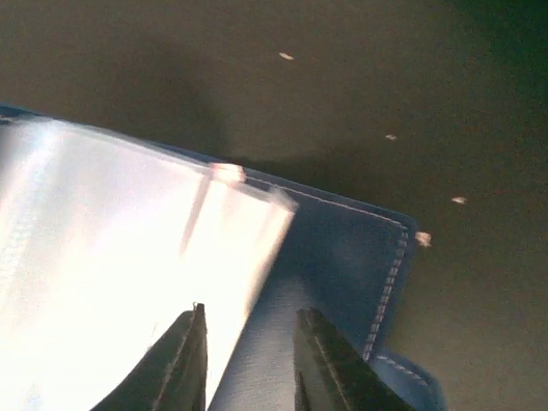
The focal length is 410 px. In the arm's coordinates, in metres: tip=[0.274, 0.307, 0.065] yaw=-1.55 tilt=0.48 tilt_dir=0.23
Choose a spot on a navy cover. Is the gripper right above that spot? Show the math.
Navy cover: at (337, 261)
Going straight down, the gripper lands at: (265, 285)
Error right in the image ≈ 0.026 m
Error up in the image ≈ 0.008 m
Image right, in the arm's axes = (cos(yaw), sin(yaw)) = (cos(-1.55), sin(-1.55)) = (0.021, -1.000)
Image up, in the arm's axes = (-sin(yaw), cos(yaw)) = (1.000, 0.021)
Move = error right * image right + error up * image up = 0.026 * (0.021, -1.000) + 0.008 * (1.000, 0.021) = (0.009, -0.026) m
Goal = tip + move = (0.274, 0.307) + (0.009, -0.026) = (0.283, 0.281) m
Distance to move = sqrt(0.009^2 + (-0.026)^2) = 0.028 m
Lined up (within 0.02 m)? 0.028 >= 0.02, so no
